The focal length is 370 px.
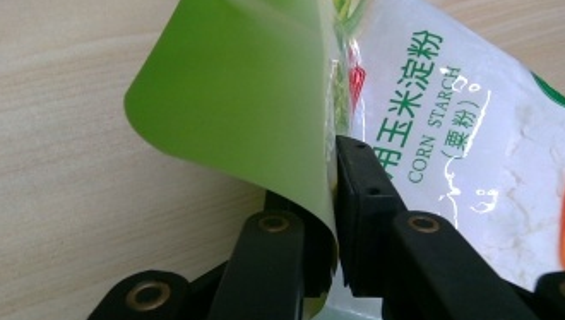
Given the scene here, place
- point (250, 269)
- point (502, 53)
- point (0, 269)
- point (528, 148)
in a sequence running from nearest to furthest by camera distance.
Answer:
point (250, 269), point (0, 269), point (528, 148), point (502, 53)

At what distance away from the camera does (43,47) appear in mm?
139

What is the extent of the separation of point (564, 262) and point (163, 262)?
5.25 inches

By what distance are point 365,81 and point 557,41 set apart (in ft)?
0.52

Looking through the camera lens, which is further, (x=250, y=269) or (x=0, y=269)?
(x=0, y=269)

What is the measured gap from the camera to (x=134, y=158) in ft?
0.45

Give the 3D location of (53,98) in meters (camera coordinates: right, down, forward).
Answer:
(-0.080, -0.022, 0.134)

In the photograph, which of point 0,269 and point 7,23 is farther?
point 7,23

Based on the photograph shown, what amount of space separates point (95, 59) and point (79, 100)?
18mm

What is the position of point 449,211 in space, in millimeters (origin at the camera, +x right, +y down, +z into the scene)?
(61, 19, 133)

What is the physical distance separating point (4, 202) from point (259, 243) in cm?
9.7

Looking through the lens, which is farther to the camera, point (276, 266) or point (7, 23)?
point (7, 23)

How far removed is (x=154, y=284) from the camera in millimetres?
64

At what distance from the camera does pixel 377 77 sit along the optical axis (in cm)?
16.1

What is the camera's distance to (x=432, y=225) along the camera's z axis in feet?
0.24

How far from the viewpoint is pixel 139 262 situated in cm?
12.6

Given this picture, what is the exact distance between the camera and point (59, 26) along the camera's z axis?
0.14 meters

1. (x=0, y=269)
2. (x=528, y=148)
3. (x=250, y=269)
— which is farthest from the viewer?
(x=528, y=148)

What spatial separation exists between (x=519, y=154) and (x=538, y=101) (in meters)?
0.03

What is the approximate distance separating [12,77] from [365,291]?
0.14 meters

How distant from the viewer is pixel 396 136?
148mm

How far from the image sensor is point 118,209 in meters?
0.13

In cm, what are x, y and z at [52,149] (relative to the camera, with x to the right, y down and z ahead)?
(-7.8, -0.3, 12.9)
